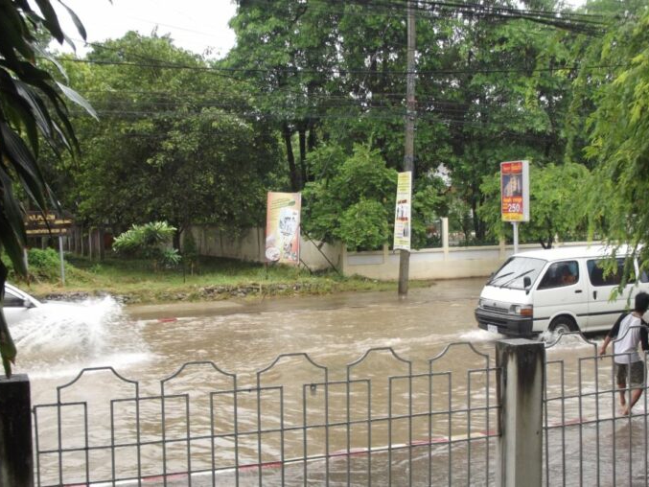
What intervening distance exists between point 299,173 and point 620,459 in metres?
26.3

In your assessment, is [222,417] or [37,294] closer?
[222,417]

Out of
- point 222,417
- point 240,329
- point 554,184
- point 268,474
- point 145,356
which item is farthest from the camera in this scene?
point 554,184

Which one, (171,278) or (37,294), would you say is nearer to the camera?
(37,294)

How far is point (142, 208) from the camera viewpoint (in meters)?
26.8

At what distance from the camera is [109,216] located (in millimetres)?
27515

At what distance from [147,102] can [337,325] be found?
12147 mm

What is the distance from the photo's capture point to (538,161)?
1084 inches

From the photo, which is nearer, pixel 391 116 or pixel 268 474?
pixel 268 474

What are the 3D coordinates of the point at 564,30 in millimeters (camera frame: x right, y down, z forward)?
(1861, -1657, 5656)

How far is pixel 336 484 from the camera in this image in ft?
20.8

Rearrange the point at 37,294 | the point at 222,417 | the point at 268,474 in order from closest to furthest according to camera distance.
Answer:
the point at 268,474
the point at 222,417
the point at 37,294

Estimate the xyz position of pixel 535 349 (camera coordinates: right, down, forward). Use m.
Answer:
(1.23, 0.62, 4.26)

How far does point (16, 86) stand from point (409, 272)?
24.7 m

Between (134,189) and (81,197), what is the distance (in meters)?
5.25

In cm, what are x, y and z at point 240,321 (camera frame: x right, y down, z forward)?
(-206, 191, 1794)

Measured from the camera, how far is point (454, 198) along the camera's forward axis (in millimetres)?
29891

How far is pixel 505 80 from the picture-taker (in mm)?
26435

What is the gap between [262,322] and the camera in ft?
58.1

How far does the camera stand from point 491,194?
87.0ft

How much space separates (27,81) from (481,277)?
26610mm

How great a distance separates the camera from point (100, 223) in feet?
94.9

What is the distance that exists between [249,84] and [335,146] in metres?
4.43
